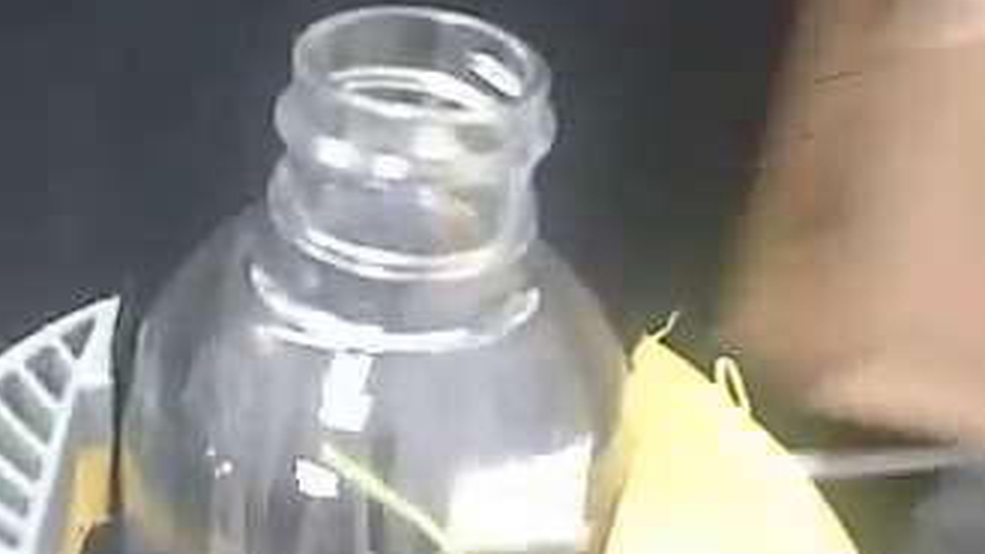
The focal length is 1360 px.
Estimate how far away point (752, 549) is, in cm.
9.9
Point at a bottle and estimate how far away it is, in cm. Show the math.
Location: (384, 315)
Endpoints: (124, 446), (606, 446)
Apparent size = 606 - 124 = 482 px
Physical size ≈ 4.1 cm
Distance = focal length × physical size / apparent size = 1360 × 4.1 / 482 = 11.6 cm
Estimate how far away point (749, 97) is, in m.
0.247
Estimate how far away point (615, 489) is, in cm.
10.8
